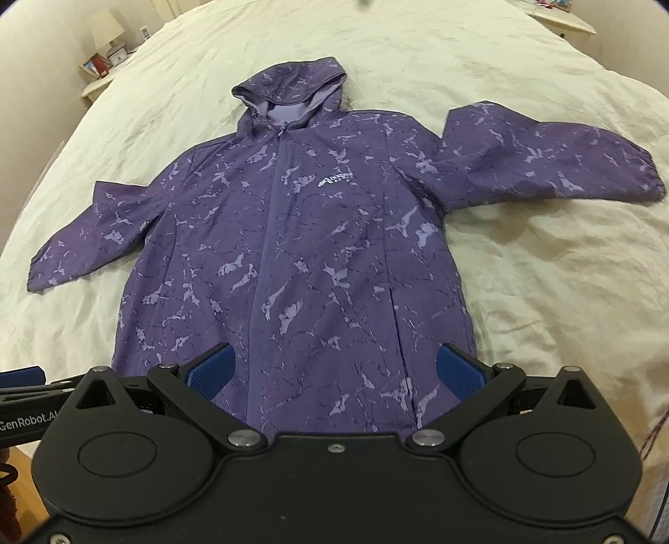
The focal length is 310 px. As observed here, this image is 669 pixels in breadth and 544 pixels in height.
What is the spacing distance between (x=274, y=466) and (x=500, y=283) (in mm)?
318

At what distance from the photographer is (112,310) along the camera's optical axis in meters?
0.366

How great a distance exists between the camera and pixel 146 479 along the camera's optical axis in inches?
1.54

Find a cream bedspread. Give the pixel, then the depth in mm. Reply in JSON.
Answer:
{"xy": [564, 284], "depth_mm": 274}

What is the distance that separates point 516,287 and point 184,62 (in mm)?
1024

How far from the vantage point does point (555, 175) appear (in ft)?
0.957

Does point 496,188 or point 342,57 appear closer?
point 496,188

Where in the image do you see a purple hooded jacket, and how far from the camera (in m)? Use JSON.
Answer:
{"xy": [318, 251], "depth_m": 0.349}

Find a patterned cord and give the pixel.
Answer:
[661, 422]

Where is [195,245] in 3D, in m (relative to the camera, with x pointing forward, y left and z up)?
(0.378, 0.191, 0.043)

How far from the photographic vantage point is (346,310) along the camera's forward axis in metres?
0.317

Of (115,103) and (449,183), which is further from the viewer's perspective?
(115,103)

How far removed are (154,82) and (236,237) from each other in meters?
0.737

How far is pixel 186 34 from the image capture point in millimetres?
821

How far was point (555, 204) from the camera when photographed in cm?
29.7

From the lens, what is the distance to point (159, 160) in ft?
1.594

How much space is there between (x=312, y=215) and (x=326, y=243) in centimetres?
5.2

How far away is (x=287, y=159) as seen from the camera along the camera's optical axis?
1.394 ft

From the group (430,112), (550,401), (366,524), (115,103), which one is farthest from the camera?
(115,103)

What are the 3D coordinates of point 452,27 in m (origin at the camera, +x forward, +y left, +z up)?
(0.575, -0.293, 0.654)
